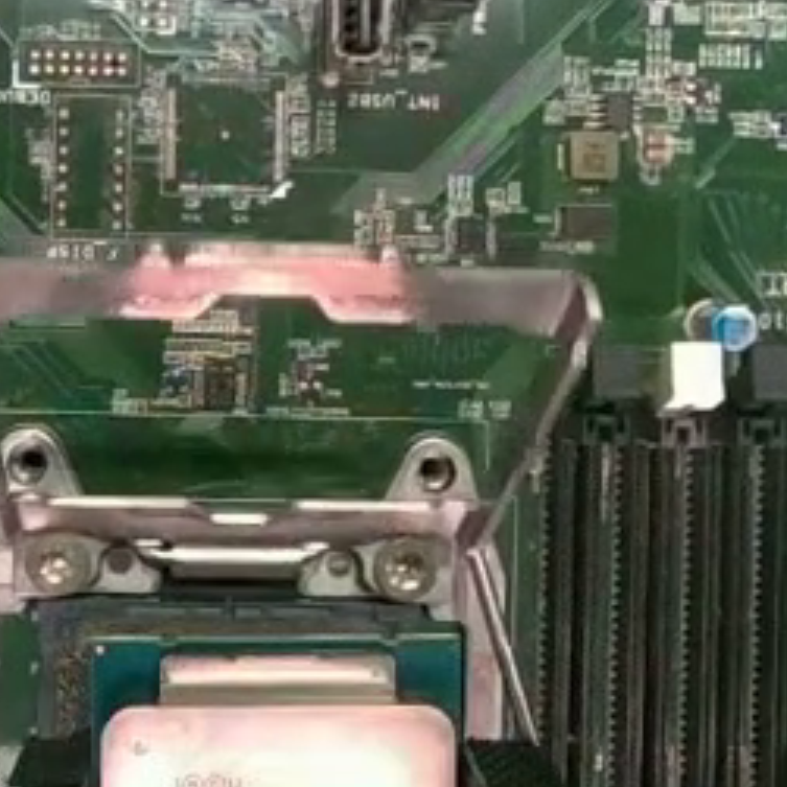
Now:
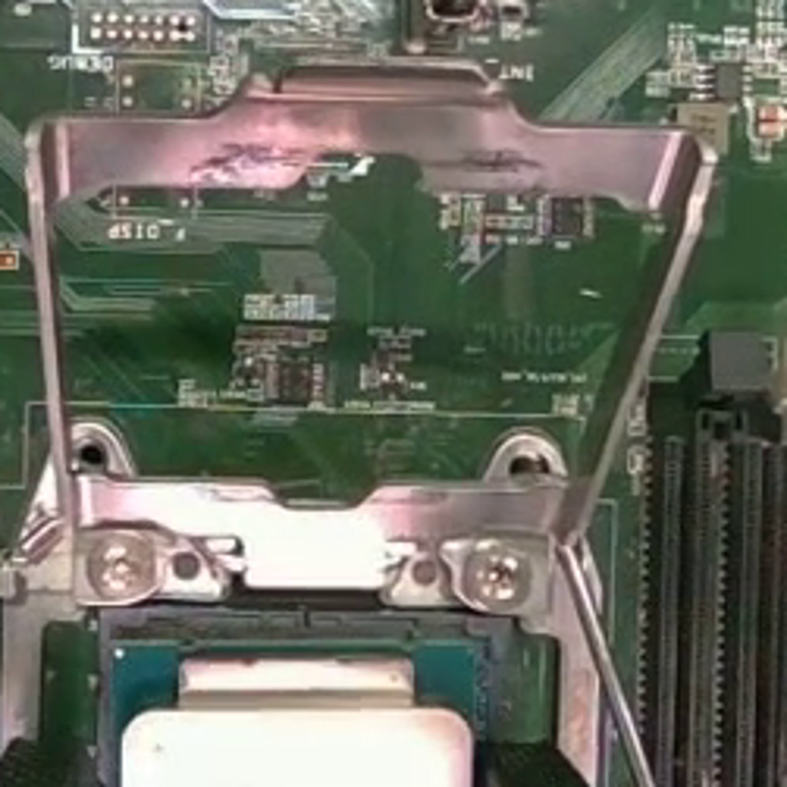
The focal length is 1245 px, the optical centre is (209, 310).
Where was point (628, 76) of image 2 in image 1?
[527, 106]
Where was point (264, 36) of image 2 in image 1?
[190, 71]
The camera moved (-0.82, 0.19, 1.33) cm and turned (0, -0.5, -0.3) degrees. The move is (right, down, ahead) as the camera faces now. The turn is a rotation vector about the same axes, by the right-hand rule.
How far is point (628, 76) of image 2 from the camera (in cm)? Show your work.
Match in image 1: (527, 106)
Lens distortion: small
With the camera's turn undone = (527, 106) rotated by (0, 0.5, 0.3) degrees = (540, 107)
Parallax in x = 540 - 628 = -88 px
Pixels from centre = 540 - 209 = 331 px
Depth = (focal length · move right - pixels from centre · move ahead) / parallax = (1245 · (-0.82) - 331 · 1.33) / (-88) = (-1020.9 - 440.23) / (-88) = -1461.13 / (-88) = 16.6 cm
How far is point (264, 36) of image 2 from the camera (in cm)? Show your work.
Match in image 1: (190, 71)
Lens distortion: small
With the camera's turn undone = (190, 71) rotated by (0, 0.5, 0.3) degrees = (202, 71)
Parallax in x = 202 - 264 = -62 px
Pixels from centre = 202 - 209 = -7 px
Depth = (focal length · move right - pixels from centre · move ahead) / parallax = (1245 · (-0.82) - (-7) · 1.33) / (-62) = (-1020.9 - (-9.31)) / (-62) = -1011.59 / (-62) = 16.3 cm
